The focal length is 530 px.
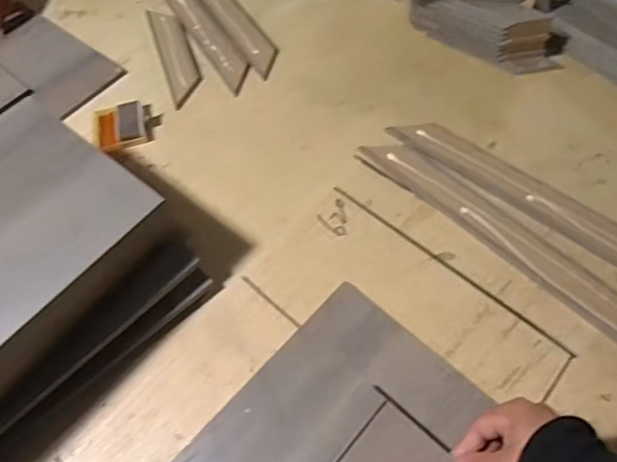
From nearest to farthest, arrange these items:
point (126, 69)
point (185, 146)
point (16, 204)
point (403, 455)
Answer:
1. point (403, 455)
2. point (16, 204)
3. point (185, 146)
4. point (126, 69)

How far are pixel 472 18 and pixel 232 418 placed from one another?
0.56 metres

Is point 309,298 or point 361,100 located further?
point 361,100

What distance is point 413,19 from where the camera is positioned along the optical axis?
2.432ft

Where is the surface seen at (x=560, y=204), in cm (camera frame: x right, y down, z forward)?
(28.4, -3.0, 58.9)

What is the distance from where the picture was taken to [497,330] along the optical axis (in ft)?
1.76

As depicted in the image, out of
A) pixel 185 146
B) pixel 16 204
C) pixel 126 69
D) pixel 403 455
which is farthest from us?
pixel 126 69

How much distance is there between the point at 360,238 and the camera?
1.980 ft

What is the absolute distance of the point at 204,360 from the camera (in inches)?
21.76

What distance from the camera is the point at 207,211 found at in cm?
62.5

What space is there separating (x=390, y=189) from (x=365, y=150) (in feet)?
0.21

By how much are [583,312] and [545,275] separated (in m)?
0.05

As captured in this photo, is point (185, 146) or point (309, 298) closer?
point (309, 298)

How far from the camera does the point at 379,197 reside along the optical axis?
624 mm

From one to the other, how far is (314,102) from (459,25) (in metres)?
0.22

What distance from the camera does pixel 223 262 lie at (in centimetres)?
59.6

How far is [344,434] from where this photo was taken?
0.48m

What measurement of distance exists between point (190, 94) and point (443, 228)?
0.39m

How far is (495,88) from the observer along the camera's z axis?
691 mm

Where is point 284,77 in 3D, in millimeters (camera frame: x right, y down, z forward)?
(-34, -216, 736)

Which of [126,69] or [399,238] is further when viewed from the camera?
[126,69]

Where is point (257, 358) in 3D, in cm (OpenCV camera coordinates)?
(-5.1, 12.6, 54.9)

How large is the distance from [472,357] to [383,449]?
0.13 m
